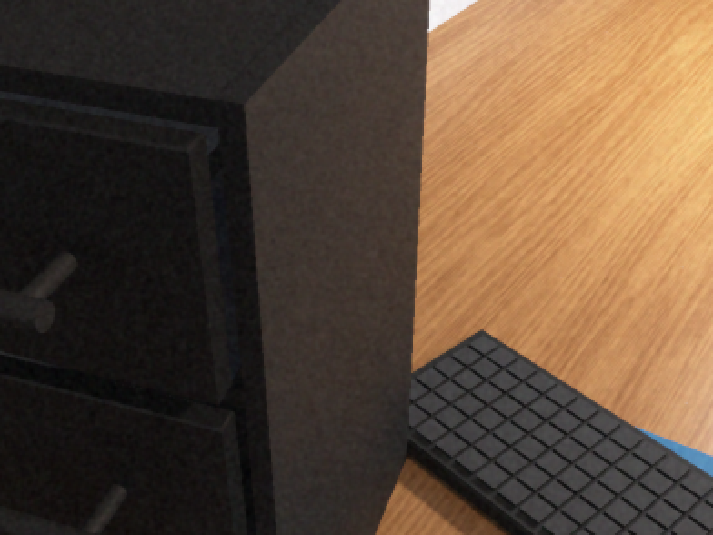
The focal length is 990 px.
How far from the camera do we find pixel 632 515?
622 mm

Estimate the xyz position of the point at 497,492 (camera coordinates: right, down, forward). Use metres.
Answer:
(0.092, 0.146, 0.639)

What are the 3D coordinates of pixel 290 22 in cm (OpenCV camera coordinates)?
(-2.3, -8.5, 35.5)

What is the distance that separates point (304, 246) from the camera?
38.3 cm

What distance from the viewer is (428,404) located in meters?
0.705

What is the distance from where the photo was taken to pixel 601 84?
116.5cm

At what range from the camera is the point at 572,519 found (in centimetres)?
62.2

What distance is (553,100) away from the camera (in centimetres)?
113.1

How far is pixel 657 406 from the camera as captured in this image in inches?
28.68

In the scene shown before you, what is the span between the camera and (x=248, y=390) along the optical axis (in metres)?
0.375

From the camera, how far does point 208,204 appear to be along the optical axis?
326mm
